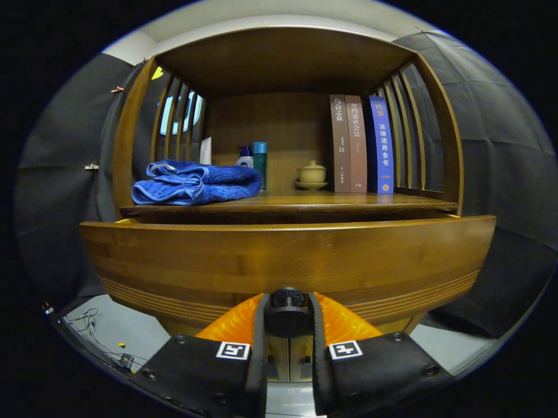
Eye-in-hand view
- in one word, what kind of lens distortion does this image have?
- fisheye
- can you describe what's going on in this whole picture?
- a gripper with orange fingers is in front of a wooden cabinet with a drawer that looks pulled open. on the shelf above there's a folded blue cloth, a couple of small bottles, a lidded cup on a saucer and some thick upright books. dark fabric hangs on both sides.
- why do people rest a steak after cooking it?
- so it keeps its juices
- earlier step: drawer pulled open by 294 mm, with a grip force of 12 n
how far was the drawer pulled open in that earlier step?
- it was pulled open by 294 mm.
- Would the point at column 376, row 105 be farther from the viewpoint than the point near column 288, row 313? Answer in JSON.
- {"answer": true}
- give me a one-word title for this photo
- cabinet
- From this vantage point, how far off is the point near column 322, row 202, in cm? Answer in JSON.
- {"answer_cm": 22.3}
